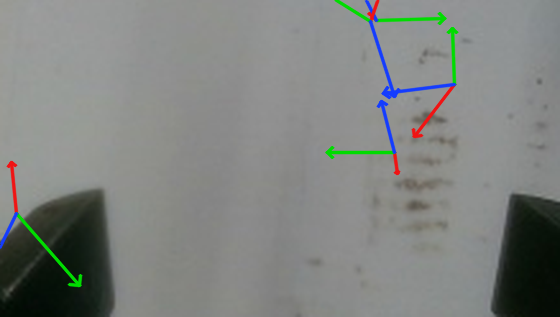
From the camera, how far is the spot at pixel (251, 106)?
30.7 centimeters
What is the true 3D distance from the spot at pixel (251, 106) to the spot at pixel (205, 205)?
6.0 centimeters
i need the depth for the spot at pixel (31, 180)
32.1 centimeters
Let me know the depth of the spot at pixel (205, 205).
30.5 centimeters
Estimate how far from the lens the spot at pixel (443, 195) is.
28.9 centimeters
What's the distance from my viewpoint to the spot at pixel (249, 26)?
31.1 centimeters
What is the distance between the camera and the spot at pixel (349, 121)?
29.9 centimeters
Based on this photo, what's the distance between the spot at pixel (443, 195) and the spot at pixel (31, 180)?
23.3 centimeters
